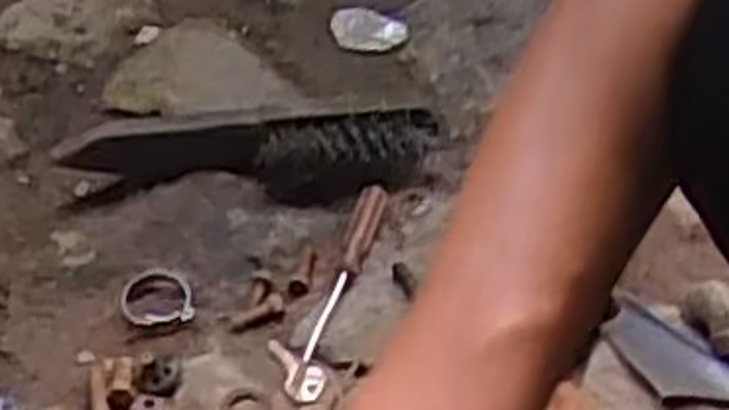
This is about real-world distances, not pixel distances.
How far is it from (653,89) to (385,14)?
0.515 m

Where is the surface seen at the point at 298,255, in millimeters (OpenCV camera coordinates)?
(-39, 30, 743)

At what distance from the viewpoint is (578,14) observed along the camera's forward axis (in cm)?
37.6

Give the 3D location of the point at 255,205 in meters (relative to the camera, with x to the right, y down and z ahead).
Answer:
(-0.066, 0.001, 0.756)

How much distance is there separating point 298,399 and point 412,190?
168mm

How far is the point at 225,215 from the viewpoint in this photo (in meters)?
0.748

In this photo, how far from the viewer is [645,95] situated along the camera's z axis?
36.6cm

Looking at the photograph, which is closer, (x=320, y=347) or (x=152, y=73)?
(x=320, y=347)

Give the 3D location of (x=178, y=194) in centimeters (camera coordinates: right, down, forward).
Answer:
(-11.3, -0.7, 76.0)

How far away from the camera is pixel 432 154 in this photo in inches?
31.01

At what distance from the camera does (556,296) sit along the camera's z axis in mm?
352

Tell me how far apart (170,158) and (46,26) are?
0.557 ft

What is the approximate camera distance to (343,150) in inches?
30.00

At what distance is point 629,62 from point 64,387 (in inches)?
16.66

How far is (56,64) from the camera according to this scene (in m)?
0.843

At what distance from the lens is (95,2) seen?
0.866 m

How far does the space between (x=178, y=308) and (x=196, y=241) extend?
4.4cm

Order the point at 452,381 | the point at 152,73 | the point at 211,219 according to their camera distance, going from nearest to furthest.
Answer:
the point at 452,381 < the point at 211,219 < the point at 152,73

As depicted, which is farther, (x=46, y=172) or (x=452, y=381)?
(x=46, y=172)

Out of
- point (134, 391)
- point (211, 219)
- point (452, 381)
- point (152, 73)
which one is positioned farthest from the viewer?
point (152, 73)

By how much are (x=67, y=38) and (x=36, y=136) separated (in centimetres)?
8.7

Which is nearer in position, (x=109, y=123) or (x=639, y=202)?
(x=639, y=202)

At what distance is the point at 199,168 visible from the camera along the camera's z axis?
764mm
